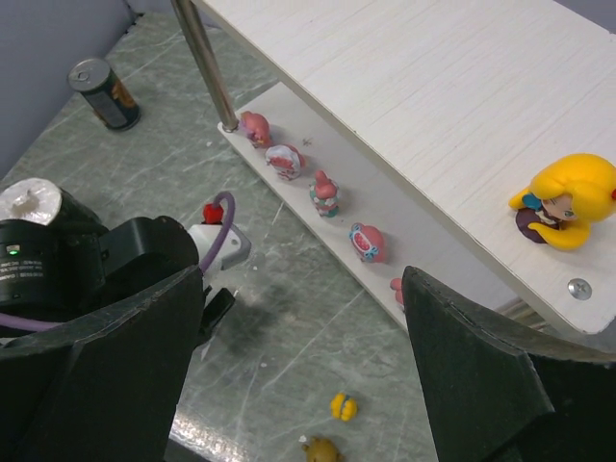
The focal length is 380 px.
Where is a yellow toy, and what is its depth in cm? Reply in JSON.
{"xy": [570, 196], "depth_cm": 17.0}
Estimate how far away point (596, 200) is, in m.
0.17
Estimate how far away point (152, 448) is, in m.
0.10
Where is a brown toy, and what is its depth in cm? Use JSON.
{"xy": [323, 447], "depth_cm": 44.7}
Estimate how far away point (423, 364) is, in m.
0.12
